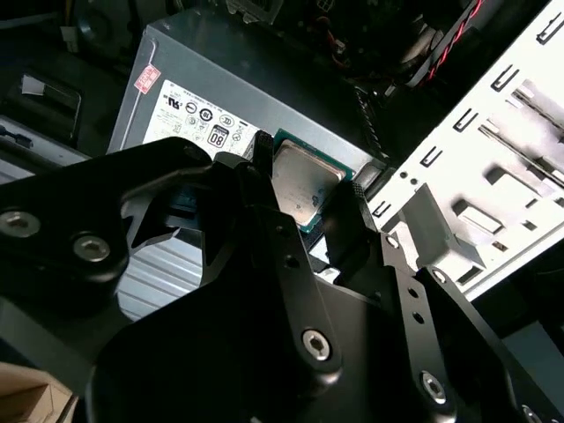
How far away does the grey power-supply box at pixel (203, 83) sit from the point where this was shot?
Its depth is about 17.2 cm.
Which has the larger distance to the camera, pixel (465, 307) or pixel (90, 157)?
Looks like pixel (90, 157).
I'd like the distance from the camera to the cpu at pixel (306, 179).
14.8 cm.
